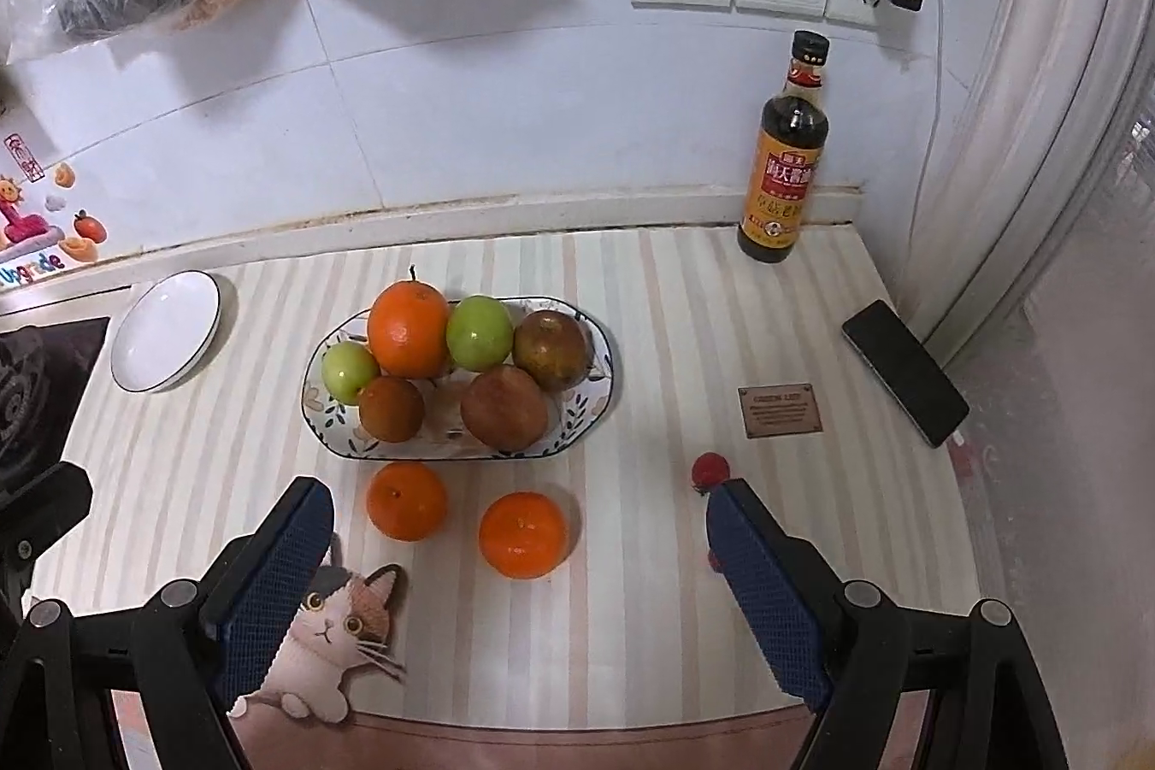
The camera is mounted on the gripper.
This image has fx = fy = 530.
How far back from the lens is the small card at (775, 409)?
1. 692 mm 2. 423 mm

2. 423 mm

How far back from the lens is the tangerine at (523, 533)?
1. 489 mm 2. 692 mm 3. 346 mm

3. 346 mm

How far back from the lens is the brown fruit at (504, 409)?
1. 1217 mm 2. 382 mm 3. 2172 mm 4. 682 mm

2. 382 mm

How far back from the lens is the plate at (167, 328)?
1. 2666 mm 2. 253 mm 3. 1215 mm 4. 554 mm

4. 554 mm

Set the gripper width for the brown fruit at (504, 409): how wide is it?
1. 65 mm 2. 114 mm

1. 65 mm

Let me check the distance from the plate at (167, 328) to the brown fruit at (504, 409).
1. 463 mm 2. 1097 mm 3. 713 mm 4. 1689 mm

1. 463 mm

